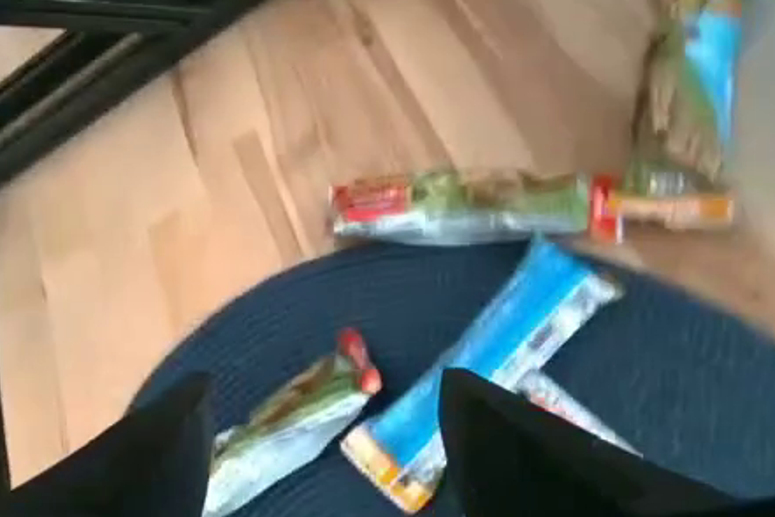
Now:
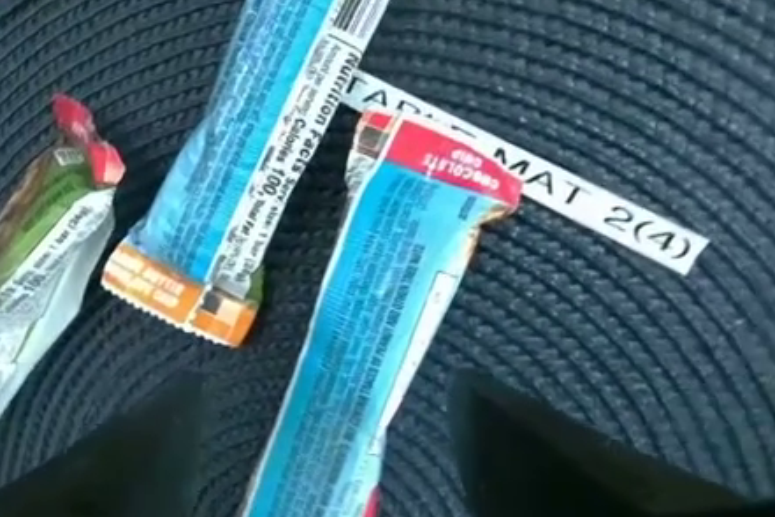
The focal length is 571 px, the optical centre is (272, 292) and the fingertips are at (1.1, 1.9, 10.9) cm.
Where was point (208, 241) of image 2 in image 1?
[414, 445]
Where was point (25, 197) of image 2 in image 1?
[313, 380]
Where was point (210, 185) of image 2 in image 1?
[427, 413]
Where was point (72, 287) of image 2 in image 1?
[318, 440]
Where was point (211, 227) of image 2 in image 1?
[419, 438]
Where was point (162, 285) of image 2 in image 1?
[378, 460]
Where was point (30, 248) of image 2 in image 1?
[310, 413]
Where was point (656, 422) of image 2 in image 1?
out of view
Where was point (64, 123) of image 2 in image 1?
[348, 345]
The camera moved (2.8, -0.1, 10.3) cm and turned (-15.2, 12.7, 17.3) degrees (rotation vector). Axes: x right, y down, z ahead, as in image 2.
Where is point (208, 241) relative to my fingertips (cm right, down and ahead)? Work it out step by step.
Same point in image 1: (414, 445)
Lens distortion: small
With the camera's turn undone = (414, 445) rotated by (15.2, -12.7, -17.3) degrees = (298, 262)
Shift in x = 298 - 208 = 90 px
Pixels from centre = 298 - 272 = 26 px
Depth = (focal length × move right - pixels from centre × move ahead) / shift = (571 × 2.8 - 26 × 10.3) / 90 = (1598.8 - 267.8) / 90 = 1331 / 90 = 14.8 cm
Right of the camera = (x - centre x) × depth / focal length = (208 - 272) × 14.8 / 571 = -1.7 cm
Down from the camera = (y - centre y) × depth / focal length = (241 - 292) × 14.8 / 571 = -1.3 cm
Offset = (right, down, depth) - fingertips = (-1.7, -1.3, 14.8) - (1.1, 1.9, 10.9) = (-2.8, -3.2, 3.9) cm
Between the fingers? no
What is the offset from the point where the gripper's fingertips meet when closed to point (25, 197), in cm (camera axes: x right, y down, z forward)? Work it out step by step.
Same point in image 1: (313, 380)
Lens distortion: small
With the camera's turn undone = (313, 380) rotated by (15.2, -12.7, -17.3) degrees = (189, 232)
Shift in x = 189 - 25 = 164 px
Pixels from centre = 189 - 272 = -83 px
Depth = (focal length × move right - pixels from centre × move ahead) / shift = (571 × 2.8 - (-83) × 10.3) / 164 = (1598.8 - (-854.9)) / 164 = 2453.7 / 164 = 15.0 cm
Right of the camera = (x - centre x) × depth / focal length = (25 - 272) × 15.0 / 571 = -6.5 cm
Down from the camera = (y - centre y) × depth / focal length = (197 - 292) × 15.0 / 571 = -2.5 cm
Offset = (right, down, depth) - fingertips = (-6.5, -2.5, 15.0) - (1.1, 1.9, 10.9) = (-7.6, -4.4, 4.1) cm
Between the fingers? no
